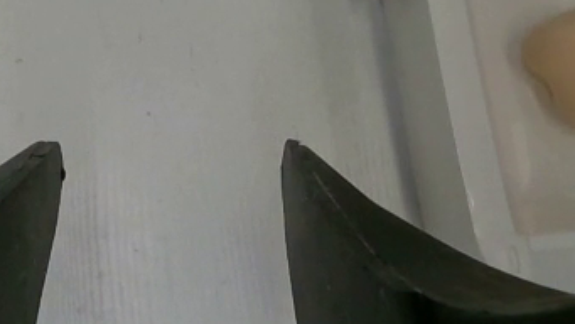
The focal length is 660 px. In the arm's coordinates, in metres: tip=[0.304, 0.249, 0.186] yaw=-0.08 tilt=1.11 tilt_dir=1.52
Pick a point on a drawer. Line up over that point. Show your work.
Drawer: at (574, 211)
Going straight down, the gripper lands at: (208, 199)
Error right in the picture ≈ 0.165 m
Error up in the picture ≈ -0.006 m
Picture right, in the arm's axes = (cos(yaw), sin(yaw)) = (cos(-0.08), sin(-0.08)) = (0.997, -0.080)
Picture up, in the arm's axes = (-sin(yaw), cos(yaw)) = (0.080, 0.997)
Move = error right × picture right + error up × picture up = 0.165 × (0.997, -0.080) + (-0.006) × (0.080, 0.997) = (0.164, -0.019) m
Goal = tip + move = (0.304, 0.249) + (0.164, -0.019) = (0.468, 0.230) m
Distance to move = √(0.164² + (-0.019)²) = 0.165 m
Lined up before moving (within 0.02 m)? 0.165 ≥ 0.02, so no
